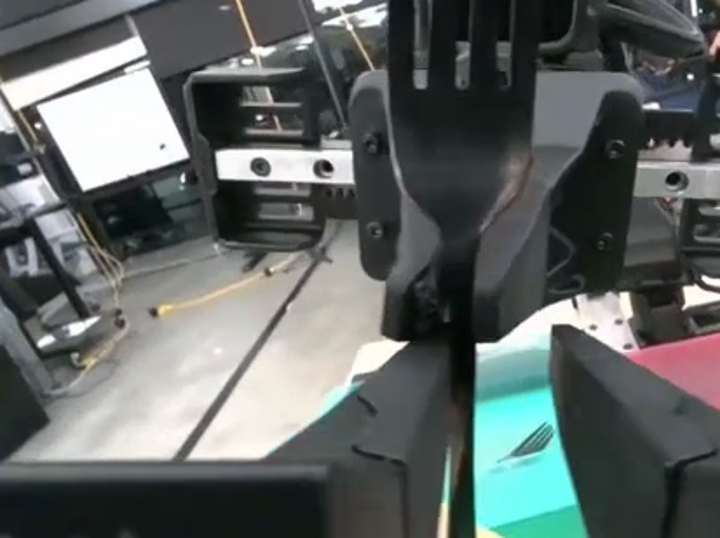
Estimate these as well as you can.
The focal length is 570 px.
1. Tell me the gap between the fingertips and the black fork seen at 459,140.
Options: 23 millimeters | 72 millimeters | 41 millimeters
41 millimeters
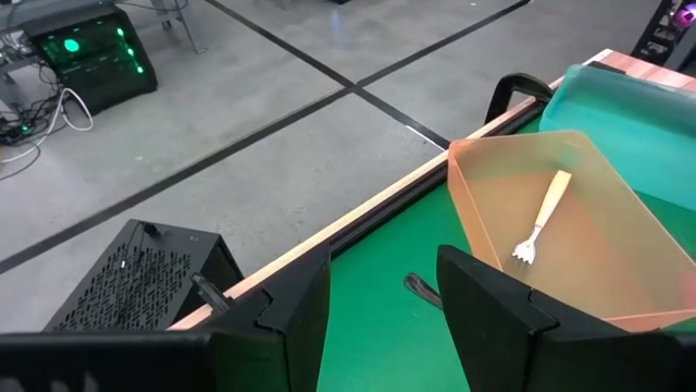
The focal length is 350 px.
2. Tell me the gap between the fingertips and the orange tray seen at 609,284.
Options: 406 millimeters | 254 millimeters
406 millimeters
